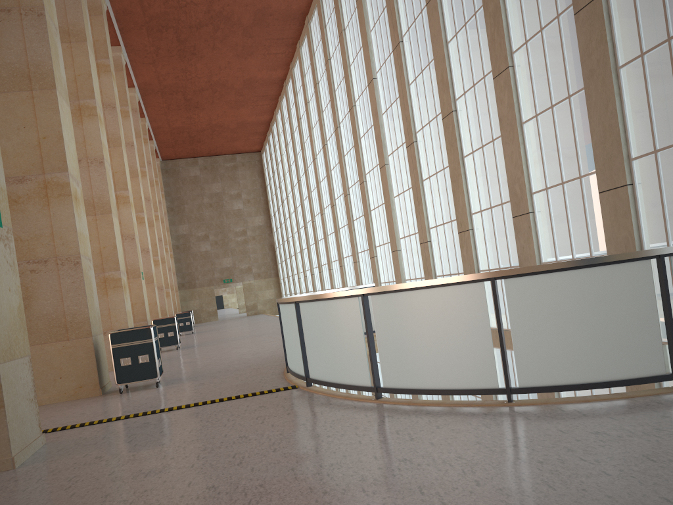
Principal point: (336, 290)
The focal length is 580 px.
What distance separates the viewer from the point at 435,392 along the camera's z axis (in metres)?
8.27

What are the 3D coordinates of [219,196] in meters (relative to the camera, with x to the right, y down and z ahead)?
(-12.46, -10.02, 61.78)

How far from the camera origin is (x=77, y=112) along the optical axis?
815 inches

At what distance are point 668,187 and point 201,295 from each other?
55.0m

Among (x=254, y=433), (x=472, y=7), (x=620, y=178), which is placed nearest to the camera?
(x=254, y=433)

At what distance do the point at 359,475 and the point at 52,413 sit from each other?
9.37 m

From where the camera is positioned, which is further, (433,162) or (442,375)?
(433,162)

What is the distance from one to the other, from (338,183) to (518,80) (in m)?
18.7

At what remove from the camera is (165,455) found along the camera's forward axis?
298 inches

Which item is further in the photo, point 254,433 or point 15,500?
point 254,433

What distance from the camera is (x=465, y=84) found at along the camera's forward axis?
642 inches

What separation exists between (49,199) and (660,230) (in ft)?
44.1

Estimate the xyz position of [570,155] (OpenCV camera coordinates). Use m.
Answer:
(4.94, -2.86, 12.30)

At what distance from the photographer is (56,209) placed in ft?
47.0

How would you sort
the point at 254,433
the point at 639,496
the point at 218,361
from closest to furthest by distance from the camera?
the point at 639,496
the point at 254,433
the point at 218,361

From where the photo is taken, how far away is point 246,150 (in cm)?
6151

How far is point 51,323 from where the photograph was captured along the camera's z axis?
46.8 feet

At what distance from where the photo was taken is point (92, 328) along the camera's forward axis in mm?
14561

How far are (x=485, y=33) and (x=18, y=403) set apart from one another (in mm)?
13438

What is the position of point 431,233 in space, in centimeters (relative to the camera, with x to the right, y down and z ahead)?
(330, -200, 2023)

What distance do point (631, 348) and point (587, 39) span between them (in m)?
6.79

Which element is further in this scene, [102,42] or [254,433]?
[102,42]

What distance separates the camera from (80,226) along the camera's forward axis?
1491 centimetres
